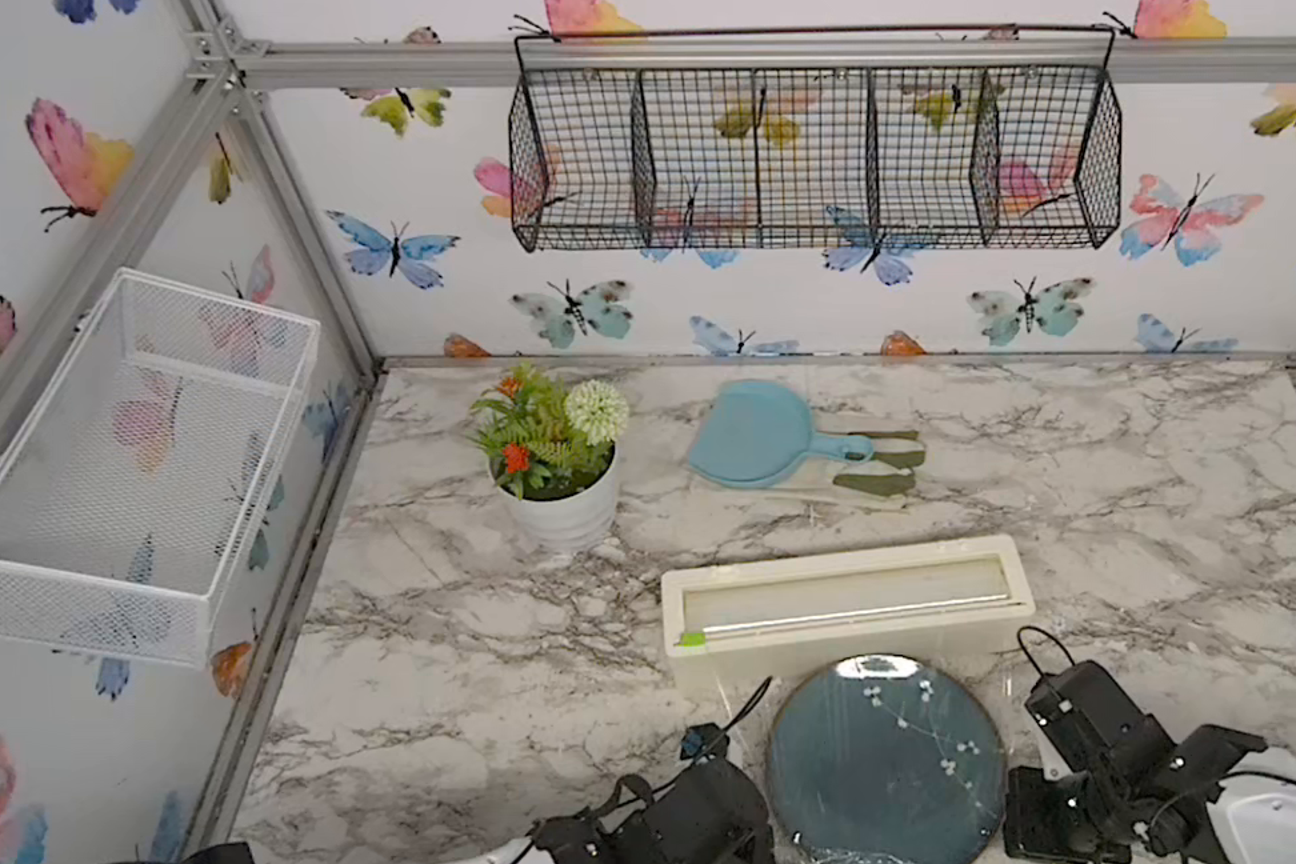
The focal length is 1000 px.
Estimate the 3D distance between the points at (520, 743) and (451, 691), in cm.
8.9
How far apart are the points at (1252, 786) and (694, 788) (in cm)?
34.3
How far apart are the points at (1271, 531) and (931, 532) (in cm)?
36.2
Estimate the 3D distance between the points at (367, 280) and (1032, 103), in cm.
76.8
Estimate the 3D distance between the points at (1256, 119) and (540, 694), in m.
0.916
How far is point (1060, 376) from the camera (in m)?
1.223
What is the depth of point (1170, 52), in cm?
96.1
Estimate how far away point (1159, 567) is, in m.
1.053
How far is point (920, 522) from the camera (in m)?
1.083
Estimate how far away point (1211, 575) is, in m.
1.043
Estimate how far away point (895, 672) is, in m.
0.945
